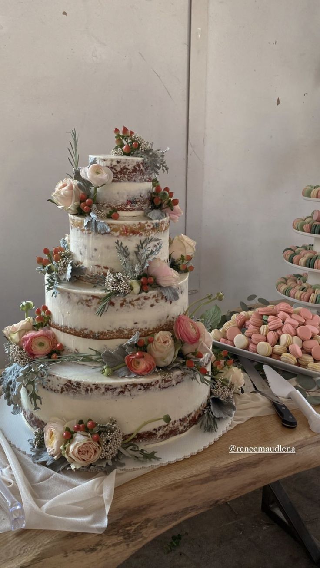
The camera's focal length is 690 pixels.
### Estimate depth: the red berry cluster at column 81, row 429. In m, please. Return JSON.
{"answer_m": 1.24}

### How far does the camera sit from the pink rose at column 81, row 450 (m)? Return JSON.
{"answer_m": 1.20}

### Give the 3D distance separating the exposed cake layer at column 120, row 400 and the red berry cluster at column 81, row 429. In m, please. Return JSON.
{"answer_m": 0.09}

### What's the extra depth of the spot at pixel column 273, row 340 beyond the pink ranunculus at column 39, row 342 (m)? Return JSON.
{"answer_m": 0.32}

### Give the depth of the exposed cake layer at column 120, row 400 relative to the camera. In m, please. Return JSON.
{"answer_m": 1.26}

